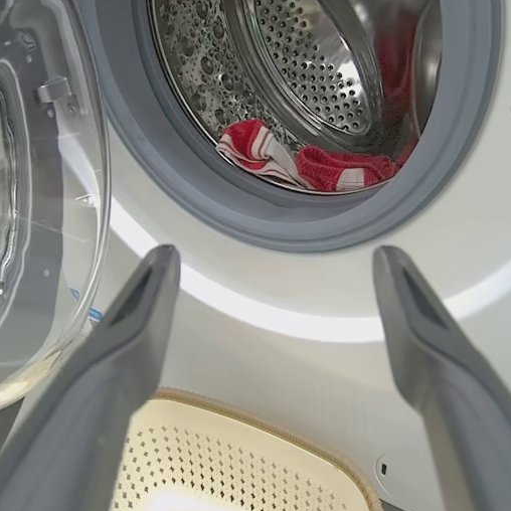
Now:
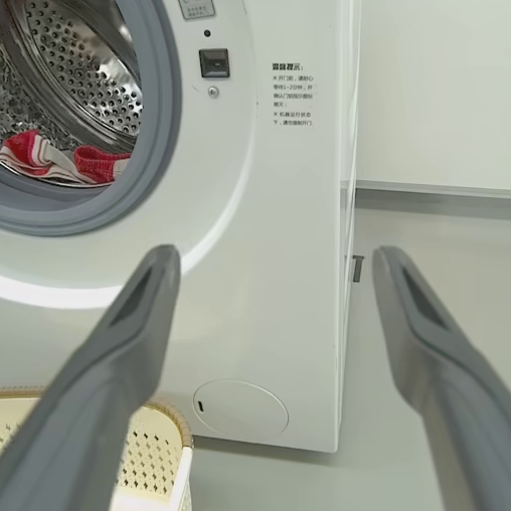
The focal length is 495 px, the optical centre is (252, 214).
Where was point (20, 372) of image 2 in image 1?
[195, 370]
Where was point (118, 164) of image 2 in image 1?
[347, 173]
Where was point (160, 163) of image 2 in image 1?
[432, 191]
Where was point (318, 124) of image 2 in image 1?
out of view
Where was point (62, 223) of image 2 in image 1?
[282, 237]
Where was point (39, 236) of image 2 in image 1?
[250, 243]
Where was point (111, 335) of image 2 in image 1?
on the gripper
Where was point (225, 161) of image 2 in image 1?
out of view
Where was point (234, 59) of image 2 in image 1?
out of view
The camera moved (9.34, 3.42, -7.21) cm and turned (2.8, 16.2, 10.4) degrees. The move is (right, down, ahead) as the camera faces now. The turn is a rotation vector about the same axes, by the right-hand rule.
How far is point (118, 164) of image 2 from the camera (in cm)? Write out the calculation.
In image 1: (347, 173)
Lens distortion: small
With the camera's turn undone = (347, 173) rotated by (-2.8, -16.2, -10.4) degrees = (200, 194)
Parallax in x = 200 − 118 = 82 px
Pixels from centre = 200 − 252 = -52 px
Depth = (focal length × move right − pixels from centre × move ahead) / parallax = (495 × 9.34 − (-52) × (-7.21)) / 82 = (4623.3 − 374.92) / 82 = 4248.38 / 82 = 51.8 cm
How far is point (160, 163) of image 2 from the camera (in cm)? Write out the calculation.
In image 1: (432, 191)
Lens distortion: small
With the camera's turn undone = (432, 191) rotated by (-2.8, -16.2, -10.4) degrees = (281, 198)
Parallax in x = 281 − 160 = 121 px
Pixels from centre = 281 − 252 = 29 px
Depth = (focal length × move right − pixels from centre × move ahead) / parallax = (495 × 9.34 − 29 × (-7.21)) / 121 = (4623.3 − (-209.09)) / 121 = 4832.39 / 121 = 39.9 cm
